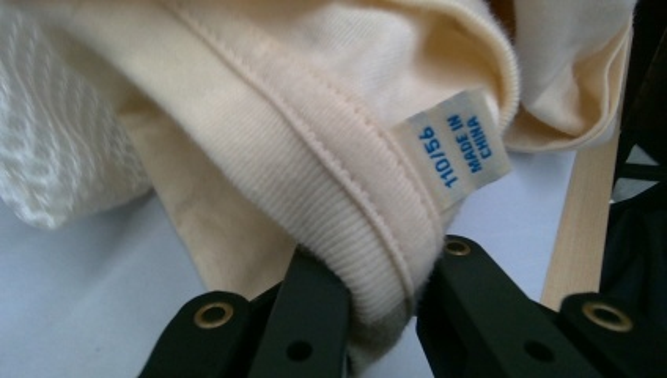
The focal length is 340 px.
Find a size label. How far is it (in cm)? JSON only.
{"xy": [447, 137], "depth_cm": 7.2}
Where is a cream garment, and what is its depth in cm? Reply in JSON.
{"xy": [285, 82], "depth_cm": 6.7}
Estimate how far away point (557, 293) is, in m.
0.14
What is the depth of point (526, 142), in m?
0.15
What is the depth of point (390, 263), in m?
0.07
